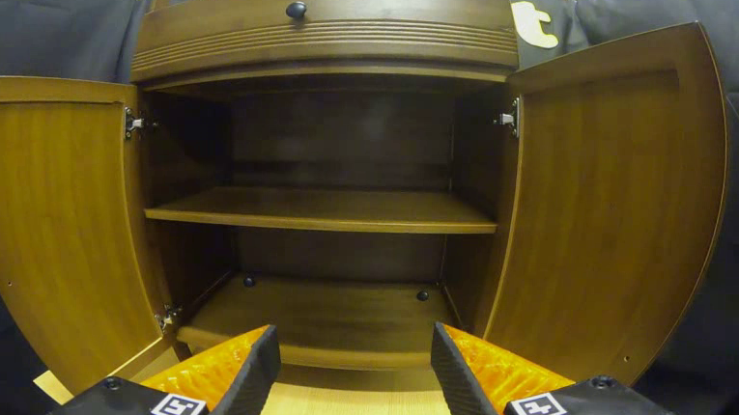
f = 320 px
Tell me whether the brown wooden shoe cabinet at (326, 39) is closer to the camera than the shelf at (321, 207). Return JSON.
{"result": true}
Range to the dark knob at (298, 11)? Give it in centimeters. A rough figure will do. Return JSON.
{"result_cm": 30}
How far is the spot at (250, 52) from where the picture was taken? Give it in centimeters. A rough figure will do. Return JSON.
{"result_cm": 33}
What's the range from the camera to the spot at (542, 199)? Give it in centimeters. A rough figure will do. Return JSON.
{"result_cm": 30}
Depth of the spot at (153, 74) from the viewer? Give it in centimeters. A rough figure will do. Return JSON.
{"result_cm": 33}
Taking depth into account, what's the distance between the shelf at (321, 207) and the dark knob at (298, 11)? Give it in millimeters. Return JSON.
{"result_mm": 332}
